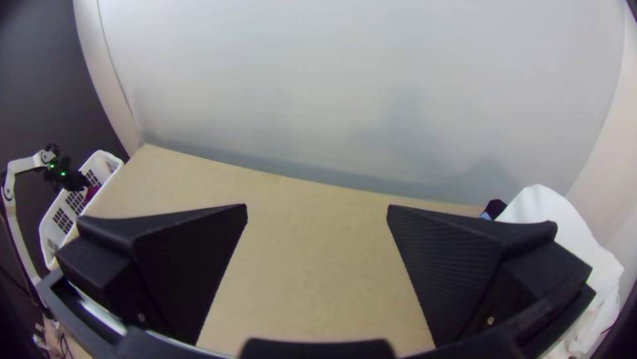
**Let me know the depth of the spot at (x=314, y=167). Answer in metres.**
0.659 metres

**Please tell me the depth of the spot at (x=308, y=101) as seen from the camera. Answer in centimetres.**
52.9 centimetres

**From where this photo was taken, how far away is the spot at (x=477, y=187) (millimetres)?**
511 millimetres

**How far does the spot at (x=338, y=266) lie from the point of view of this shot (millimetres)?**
353 millimetres

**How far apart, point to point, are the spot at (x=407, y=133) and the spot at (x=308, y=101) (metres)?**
0.242 metres

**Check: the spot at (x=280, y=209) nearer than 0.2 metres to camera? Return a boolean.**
False

